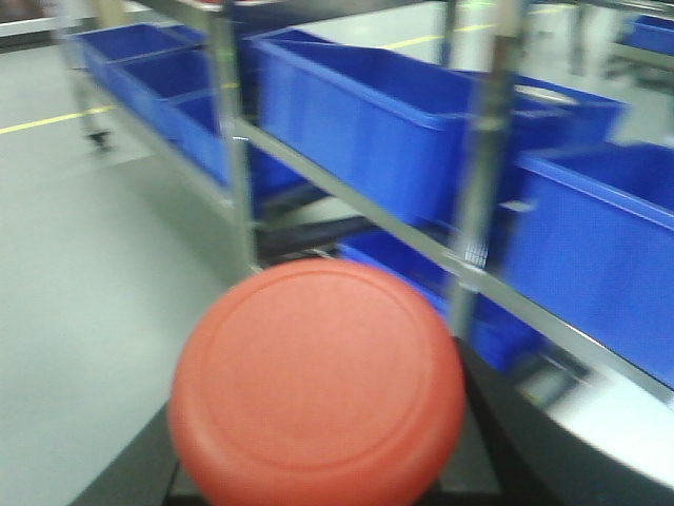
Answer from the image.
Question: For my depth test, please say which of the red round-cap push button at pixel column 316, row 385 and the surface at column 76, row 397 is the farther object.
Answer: the surface at column 76, row 397

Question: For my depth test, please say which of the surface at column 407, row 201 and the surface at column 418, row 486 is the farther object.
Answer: the surface at column 407, row 201

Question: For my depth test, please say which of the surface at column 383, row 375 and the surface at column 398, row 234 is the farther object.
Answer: the surface at column 398, row 234

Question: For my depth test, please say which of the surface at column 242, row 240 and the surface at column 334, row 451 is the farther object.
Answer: the surface at column 242, row 240

